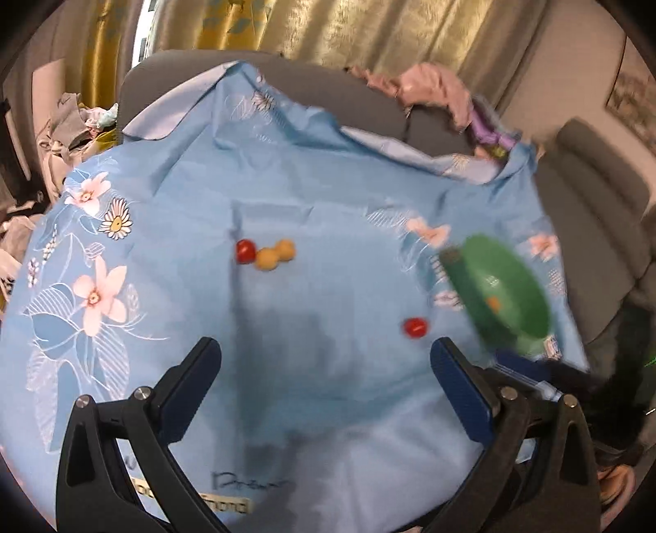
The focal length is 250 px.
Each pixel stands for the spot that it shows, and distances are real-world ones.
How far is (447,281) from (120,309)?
1.312 ft

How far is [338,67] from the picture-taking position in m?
0.783

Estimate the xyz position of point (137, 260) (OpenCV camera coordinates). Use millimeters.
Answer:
(-218, -9, 226)

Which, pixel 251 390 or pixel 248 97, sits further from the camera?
pixel 248 97

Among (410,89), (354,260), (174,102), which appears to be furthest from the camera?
(410,89)

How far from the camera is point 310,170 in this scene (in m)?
0.463

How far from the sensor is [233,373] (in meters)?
0.174

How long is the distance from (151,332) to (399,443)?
0.245 m

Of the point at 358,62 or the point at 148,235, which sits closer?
the point at 148,235

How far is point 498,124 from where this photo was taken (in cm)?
57.4

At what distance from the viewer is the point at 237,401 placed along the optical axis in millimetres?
163

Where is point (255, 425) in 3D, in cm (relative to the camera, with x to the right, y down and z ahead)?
(-5.5, 11.9, 15.7)

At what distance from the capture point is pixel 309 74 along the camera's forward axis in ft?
1.561

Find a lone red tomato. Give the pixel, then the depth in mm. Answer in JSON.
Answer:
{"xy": [415, 327], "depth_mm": 276}

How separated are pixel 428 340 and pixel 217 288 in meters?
0.248

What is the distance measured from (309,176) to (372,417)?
1.314ft

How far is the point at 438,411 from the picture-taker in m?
0.212

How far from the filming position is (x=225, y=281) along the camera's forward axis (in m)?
0.226
